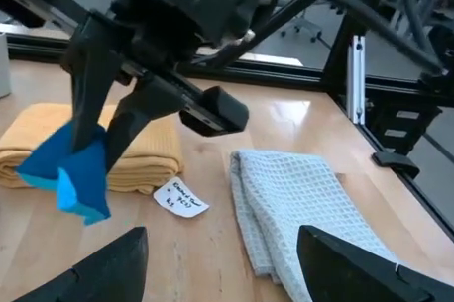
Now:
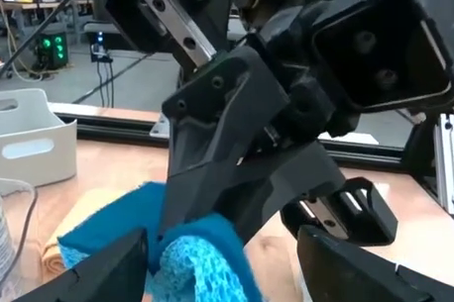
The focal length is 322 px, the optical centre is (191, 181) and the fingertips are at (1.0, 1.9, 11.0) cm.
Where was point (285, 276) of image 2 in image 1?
[219, 173]
